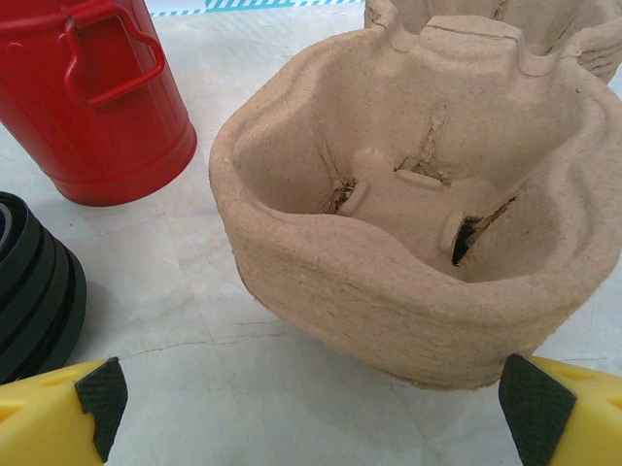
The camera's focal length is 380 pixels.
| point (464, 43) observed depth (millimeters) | 130 |
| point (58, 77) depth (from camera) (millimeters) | 159 |
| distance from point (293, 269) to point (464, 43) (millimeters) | 102 |
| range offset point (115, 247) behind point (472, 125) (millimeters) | 68 |
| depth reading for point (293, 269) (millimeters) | 89 |
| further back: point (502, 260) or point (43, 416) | point (502, 260) |
